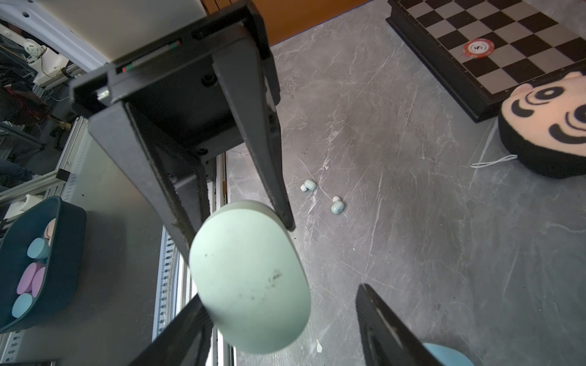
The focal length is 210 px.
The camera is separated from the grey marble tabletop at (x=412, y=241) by 286 mm.
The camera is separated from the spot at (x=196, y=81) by 101 mm.
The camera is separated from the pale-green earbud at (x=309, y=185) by 356 mm.
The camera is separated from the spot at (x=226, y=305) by 77 mm.
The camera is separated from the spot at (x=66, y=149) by 670 mm.
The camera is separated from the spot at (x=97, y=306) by 396 mm.
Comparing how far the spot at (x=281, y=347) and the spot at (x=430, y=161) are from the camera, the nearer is the spot at (x=281, y=347).
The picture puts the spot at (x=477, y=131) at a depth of 320 mm.
